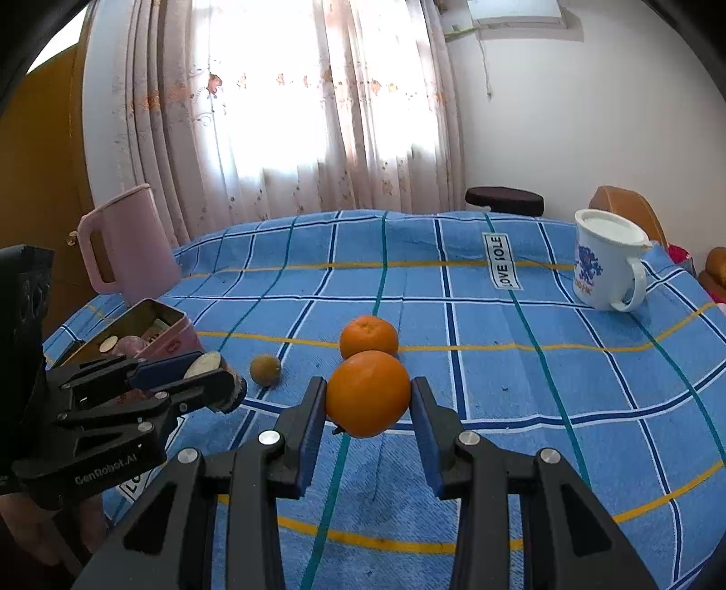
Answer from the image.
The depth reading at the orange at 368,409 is 10.4 cm.
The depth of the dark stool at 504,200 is 163.9 cm.
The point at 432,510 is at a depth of 11.8 cm.
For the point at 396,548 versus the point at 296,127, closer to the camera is the point at 396,548.
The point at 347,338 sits 21.7 cm from the camera.
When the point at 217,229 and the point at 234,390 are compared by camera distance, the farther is the point at 217,229.
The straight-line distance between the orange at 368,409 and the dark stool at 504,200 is 197.9 cm.
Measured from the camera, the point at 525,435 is 14.3 cm away.
